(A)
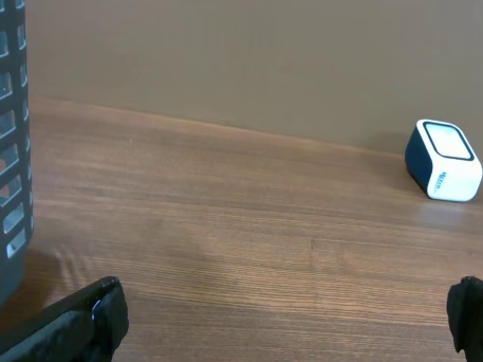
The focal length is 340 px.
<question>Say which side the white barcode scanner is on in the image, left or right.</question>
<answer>right</answer>
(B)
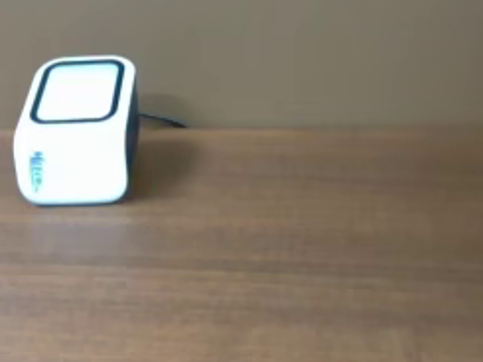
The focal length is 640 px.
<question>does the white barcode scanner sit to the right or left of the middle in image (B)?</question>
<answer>left</answer>
